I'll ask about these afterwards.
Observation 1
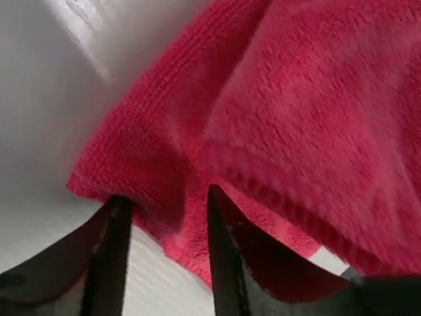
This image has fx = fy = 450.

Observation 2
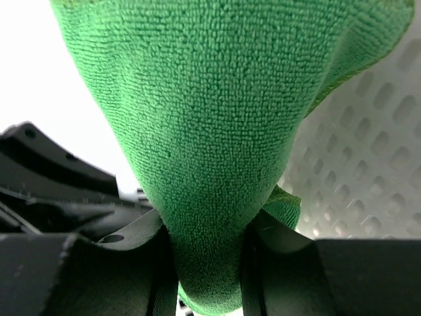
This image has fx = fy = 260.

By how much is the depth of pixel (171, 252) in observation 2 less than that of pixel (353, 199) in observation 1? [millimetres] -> 72 millimeters.
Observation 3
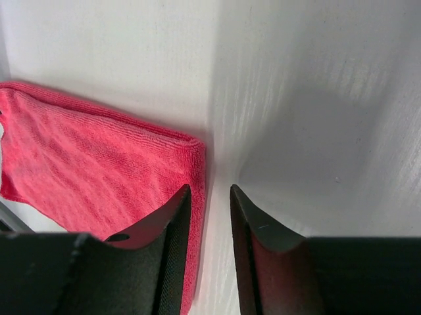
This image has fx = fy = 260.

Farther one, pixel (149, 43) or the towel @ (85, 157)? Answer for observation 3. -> The towel @ (85, 157).
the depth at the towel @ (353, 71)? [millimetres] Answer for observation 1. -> About 144 millimeters.
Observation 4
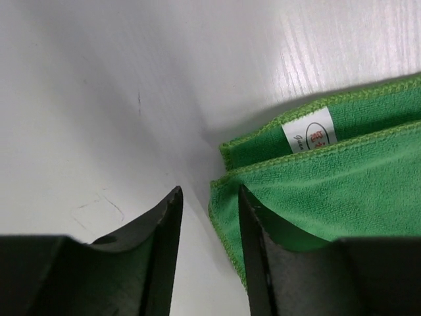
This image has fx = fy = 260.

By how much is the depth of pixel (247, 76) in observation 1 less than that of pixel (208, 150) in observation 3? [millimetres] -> 32 millimeters.
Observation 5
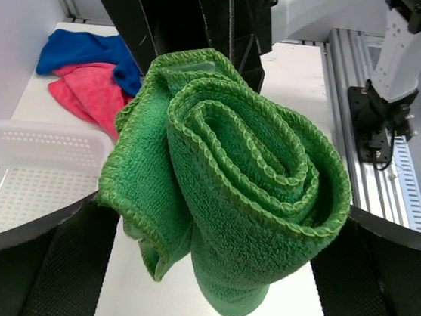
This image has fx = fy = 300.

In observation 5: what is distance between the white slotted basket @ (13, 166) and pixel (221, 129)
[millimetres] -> About 607 millimeters.
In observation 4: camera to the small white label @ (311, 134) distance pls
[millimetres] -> About 136 millimeters.
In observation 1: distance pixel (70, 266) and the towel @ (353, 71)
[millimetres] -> About 107 millimeters.
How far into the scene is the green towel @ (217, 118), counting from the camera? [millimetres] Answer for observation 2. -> About 66 millimeters.
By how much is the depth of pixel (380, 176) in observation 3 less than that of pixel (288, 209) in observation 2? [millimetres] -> 21 millimeters.
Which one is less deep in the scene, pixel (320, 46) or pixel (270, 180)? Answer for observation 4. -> Pixel (320, 46).
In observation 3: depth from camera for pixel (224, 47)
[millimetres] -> About 137 millimeters.
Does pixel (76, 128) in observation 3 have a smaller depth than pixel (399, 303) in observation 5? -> No.
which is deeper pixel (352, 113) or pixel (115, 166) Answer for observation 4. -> Pixel (115, 166).
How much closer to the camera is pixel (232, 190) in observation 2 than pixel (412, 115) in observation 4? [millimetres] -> 47 millimeters.
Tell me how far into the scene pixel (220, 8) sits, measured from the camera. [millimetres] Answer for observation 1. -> About 128 millimeters.
